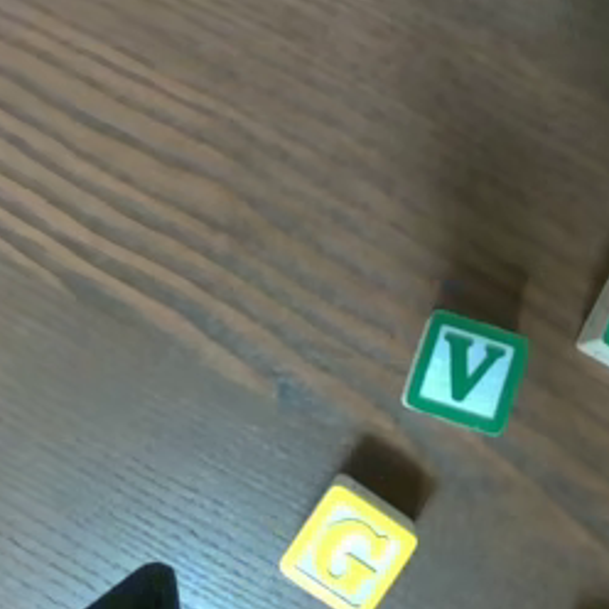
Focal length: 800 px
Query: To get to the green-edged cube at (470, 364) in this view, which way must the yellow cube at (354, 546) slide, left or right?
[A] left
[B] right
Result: B
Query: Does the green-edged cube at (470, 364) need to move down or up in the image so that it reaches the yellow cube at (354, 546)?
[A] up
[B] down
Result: B
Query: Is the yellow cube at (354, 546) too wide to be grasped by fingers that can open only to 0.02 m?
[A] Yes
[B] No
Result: A
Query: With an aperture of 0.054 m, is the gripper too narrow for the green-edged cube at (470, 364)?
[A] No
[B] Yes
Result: A
